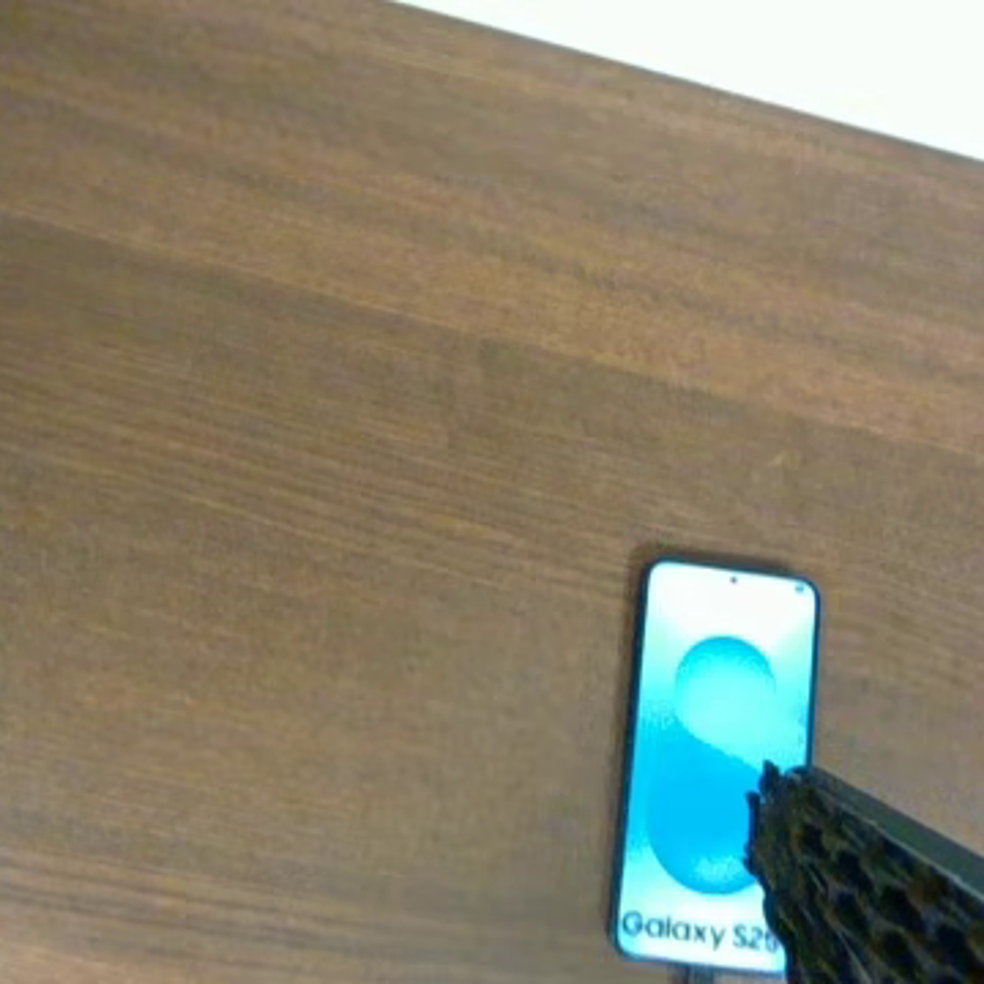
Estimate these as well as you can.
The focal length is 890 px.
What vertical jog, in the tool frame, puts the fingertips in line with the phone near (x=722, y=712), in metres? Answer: Shift 0.169m down.
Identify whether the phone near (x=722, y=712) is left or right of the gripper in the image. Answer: It's right for the phone near (x=722, y=712).
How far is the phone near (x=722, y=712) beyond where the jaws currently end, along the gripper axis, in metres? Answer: The phone near (x=722, y=712): 0.217m.
